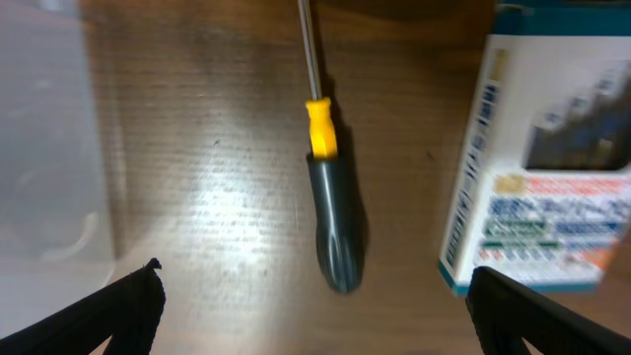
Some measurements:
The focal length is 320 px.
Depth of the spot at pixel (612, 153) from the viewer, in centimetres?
13.2 cm
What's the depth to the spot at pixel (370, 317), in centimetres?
19.8 cm
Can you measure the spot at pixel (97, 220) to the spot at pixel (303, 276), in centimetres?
11.1 cm
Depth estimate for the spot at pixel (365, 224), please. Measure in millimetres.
169 mm
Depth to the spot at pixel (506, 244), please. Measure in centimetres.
15.0 cm
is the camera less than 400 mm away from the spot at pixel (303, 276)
yes
